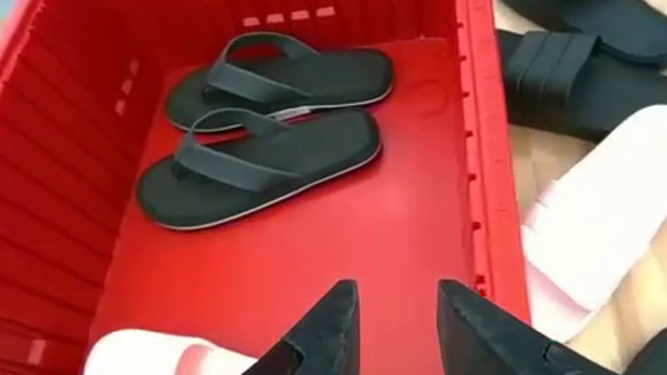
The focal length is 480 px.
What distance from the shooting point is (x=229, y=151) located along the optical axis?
1.809 ft

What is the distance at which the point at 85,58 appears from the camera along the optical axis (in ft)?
1.779

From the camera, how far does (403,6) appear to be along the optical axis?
0.571m

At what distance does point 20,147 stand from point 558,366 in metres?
0.502

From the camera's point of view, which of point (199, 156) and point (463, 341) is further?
point (199, 156)

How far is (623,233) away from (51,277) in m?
0.513

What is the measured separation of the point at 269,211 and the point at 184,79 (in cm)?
23.7

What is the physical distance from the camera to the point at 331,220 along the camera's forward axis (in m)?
0.503

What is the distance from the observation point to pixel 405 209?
48.8 centimetres

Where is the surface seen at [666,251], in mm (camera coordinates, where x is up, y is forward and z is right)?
(-58, 417, 302)

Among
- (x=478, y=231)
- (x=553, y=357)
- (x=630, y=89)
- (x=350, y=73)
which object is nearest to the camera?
(x=553, y=357)

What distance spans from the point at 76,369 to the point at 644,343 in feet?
1.714

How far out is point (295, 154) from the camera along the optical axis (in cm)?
52.5

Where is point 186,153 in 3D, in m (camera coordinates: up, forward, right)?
(0.036, 0.523, -0.158)

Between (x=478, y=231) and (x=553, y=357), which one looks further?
(x=478, y=231)

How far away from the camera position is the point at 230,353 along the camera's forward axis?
43.8 centimetres

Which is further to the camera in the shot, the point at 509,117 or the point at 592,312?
the point at 509,117

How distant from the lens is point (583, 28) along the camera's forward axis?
1.738 ft

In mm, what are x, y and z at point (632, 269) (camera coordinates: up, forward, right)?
(-74, 417, 270)

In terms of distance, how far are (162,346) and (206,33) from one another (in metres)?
0.398

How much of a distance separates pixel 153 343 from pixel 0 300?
0.414 feet

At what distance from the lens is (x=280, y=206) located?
0.527 metres

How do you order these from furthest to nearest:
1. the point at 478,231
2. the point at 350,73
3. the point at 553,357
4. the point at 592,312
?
the point at 350,73, the point at 592,312, the point at 478,231, the point at 553,357
